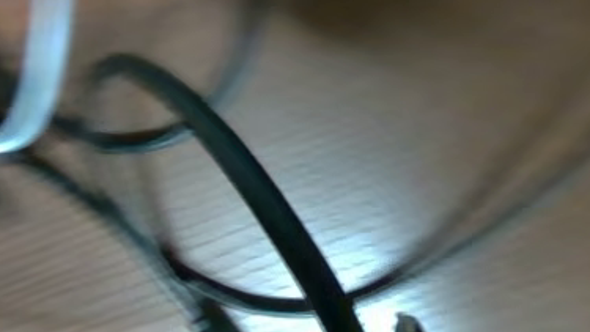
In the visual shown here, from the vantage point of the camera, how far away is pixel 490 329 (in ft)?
0.613

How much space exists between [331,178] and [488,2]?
7.9cm

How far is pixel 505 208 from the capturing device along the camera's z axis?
176mm

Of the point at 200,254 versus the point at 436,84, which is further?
the point at 200,254

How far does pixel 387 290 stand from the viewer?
0.613ft

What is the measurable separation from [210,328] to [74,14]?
118mm

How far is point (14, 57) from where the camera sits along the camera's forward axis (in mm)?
181

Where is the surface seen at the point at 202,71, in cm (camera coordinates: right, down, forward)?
(-3.0, -3.1, 17.6)

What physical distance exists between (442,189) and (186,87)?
0.094 m

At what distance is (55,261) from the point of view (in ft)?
0.645

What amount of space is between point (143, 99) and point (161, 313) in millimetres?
79

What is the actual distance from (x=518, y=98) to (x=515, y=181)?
0.030 meters

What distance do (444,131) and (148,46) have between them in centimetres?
10.2

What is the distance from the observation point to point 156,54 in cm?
17.6

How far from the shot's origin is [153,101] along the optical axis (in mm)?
180

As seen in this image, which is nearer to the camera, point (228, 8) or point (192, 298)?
point (228, 8)

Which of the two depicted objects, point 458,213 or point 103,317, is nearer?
point 458,213

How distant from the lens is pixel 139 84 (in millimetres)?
179

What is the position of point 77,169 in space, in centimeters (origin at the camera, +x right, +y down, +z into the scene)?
(-7.4, 0.1, 18.8)

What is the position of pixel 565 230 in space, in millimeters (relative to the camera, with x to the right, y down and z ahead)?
(100, 24, 175)

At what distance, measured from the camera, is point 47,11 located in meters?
0.176
